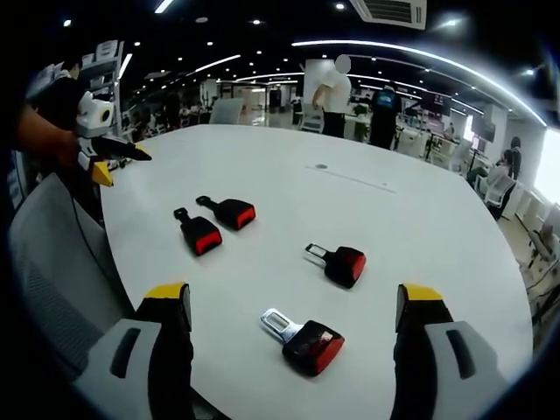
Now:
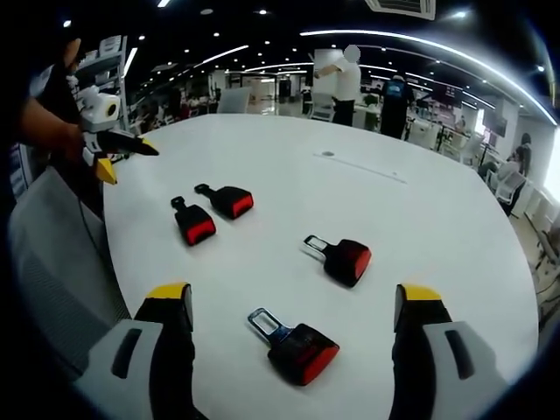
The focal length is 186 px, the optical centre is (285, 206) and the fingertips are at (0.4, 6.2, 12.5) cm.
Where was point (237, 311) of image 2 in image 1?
[248, 313]
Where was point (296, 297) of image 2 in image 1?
[301, 299]
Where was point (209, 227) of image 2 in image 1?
[216, 238]
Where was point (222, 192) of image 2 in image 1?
[225, 204]
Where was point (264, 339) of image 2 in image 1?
[277, 337]
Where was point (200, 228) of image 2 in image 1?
[207, 239]
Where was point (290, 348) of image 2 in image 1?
[302, 343]
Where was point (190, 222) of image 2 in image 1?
[197, 233]
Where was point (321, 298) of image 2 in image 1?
[323, 299]
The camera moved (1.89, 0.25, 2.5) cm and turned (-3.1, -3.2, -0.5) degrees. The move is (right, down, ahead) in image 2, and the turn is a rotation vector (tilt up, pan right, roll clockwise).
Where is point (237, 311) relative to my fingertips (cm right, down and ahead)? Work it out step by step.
In image 1: (248, 313)
Lens distortion: too large to triangulate
Depth by eye ≈ 17.6 cm
Right of the camera ≈ -5.3 cm
Down from the camera ≈ 11.5 cm
From the fingertips = (right, down, depth) − fingertips = (-5.3, 11.5, 17.6) − (0.4, 6.2, 12.5) = (-5.7, 5.3, 5.1) cm
Would closing now pinch that exact spot? no
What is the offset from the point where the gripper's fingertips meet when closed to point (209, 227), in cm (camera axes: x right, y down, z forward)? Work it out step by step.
In image 1: (216, 238)
Lens distortion: small
With the camera's turn undone = (216, 238) rotated by (3.1, 3.2, 0.5) degrees = (228, 227)
Shift in x = 228 − 209 = 19 px
Pixels from centre = 228 − 285 = -57 px
Depth = (focal length × move right − pixels from centre × move ahead) ÷ shift = (186 × 1.89 − (-57) × 2.5) ÷ 19 = (351.54 − (-142.5)) ÷ 19 = 494.04 ÷ 19 = 26.0 cm
Right of the camera ≈ -11.4 cm
Down from the camera ≈ 3.2 cm
From the fingertips = (right, down, depth) − fingertips = (-11.4, 3.2, 26.0) − (0.4, 6.2, 12.5) = (-11.8, -3.0, 13.5) cm
Would closing now pinch that exact spot? no
